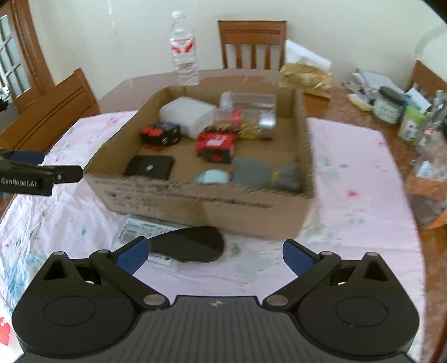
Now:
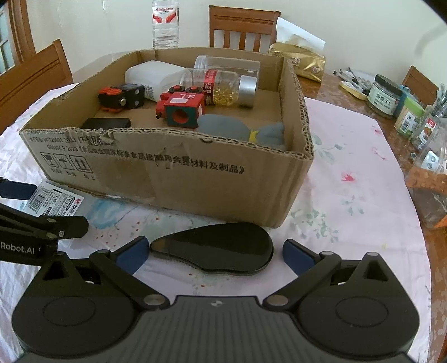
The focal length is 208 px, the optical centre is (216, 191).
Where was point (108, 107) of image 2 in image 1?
[150, 144]
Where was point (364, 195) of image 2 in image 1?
[364, 207]
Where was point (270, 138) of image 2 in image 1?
[286, 177]
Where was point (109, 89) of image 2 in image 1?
[150, 130]
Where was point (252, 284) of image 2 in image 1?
[278, 279]
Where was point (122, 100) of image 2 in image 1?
[163, 139]
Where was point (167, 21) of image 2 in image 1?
[185, 51]
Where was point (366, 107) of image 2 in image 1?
[372, 117]
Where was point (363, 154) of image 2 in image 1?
[366, 170]
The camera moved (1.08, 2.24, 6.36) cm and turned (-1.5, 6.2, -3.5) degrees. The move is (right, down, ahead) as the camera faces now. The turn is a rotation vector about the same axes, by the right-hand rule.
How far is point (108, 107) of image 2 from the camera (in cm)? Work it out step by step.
Match in image 1: (150, 144)
Lens distortion: too large to triangulate
Depth: about 22.8 cm
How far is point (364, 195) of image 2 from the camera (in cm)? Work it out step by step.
Match in image 1: (364, 207)
Lens distortion: too large to triangulate
Depth: about 18.3 cm
